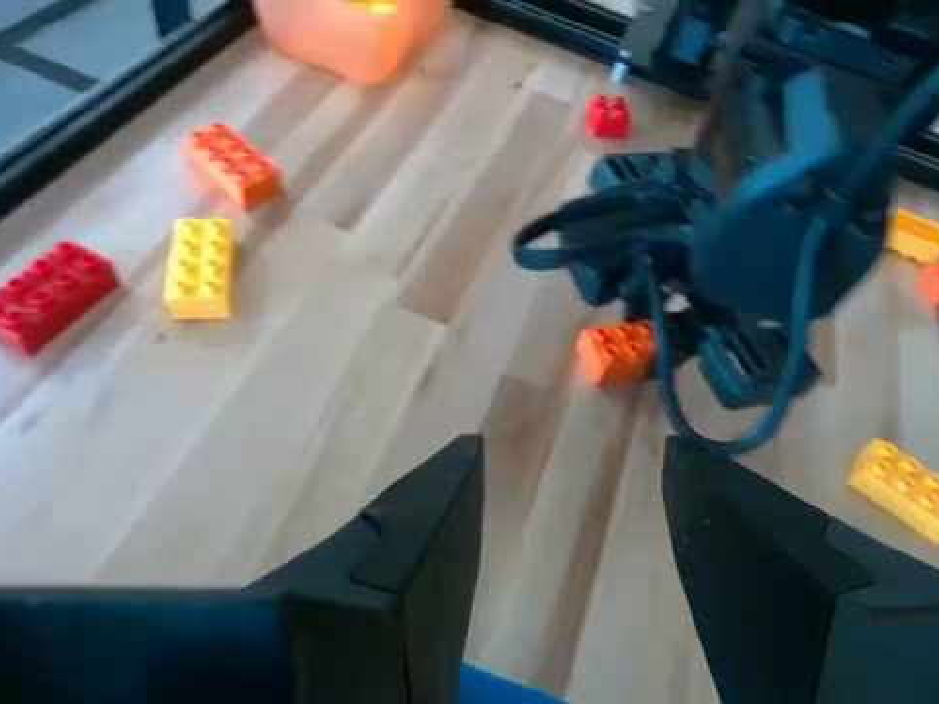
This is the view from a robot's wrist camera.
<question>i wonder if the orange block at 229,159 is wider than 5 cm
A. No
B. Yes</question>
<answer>A</answer>
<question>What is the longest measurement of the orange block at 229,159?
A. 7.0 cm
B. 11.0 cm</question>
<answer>A</answer>
